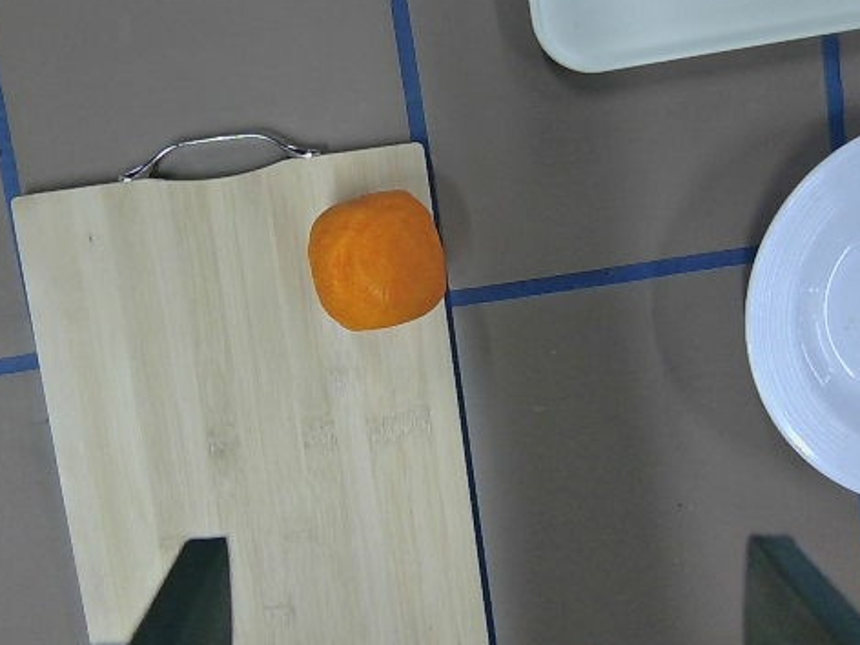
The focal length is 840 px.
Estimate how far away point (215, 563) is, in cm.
13.7
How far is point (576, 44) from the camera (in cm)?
47.9
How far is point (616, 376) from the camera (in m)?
0.51
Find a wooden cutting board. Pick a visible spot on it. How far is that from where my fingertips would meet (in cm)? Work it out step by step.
Where the fingertips would meet: at (480, 557), depth ≈ 16.0 cm
Wooden cutting board: at (217, 410), depth ≈ 49.7 cm
Forward = object depth - fingertip depth = 49.7 - 16.0 = 33.7 cm
Right of the fingertips ≈ -12.8 cm
Down from the fingertips ≈ 3.4 cm
Distance = sqrt(forward^2 + right^2 + down^2) = sqrt(33.7^2 + (-12.8)^2 + 3.4^2) = 36.2 cm
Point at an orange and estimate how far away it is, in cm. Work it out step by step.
Position in the image: (376, 246)
Edge pixels: (361, 197), (392, 325)
Size in pixels = sqrt((392 - 361)^2 + (325 - 197)^2) = 132 px
Real size ≈ 6.6 cm
Distance = focal length * real size / size in pixels = 840 * 6.6 / 132 = 42.0 cm
